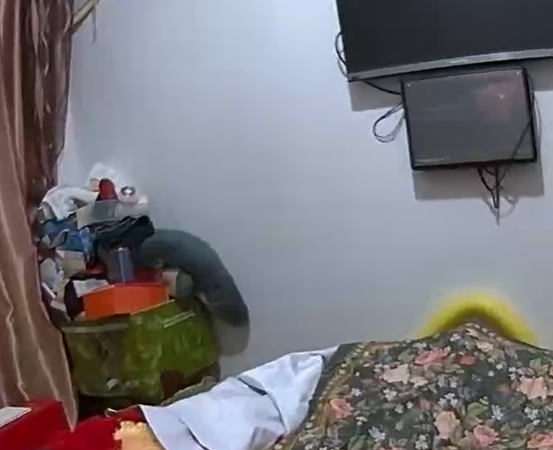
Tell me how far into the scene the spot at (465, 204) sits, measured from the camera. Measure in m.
1.615
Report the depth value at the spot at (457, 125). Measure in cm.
152.1
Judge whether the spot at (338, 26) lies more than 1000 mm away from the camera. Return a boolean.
true
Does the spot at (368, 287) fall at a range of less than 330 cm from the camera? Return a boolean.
true
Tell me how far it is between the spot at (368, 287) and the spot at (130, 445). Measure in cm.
117.0
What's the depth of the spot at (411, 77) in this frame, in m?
1.584
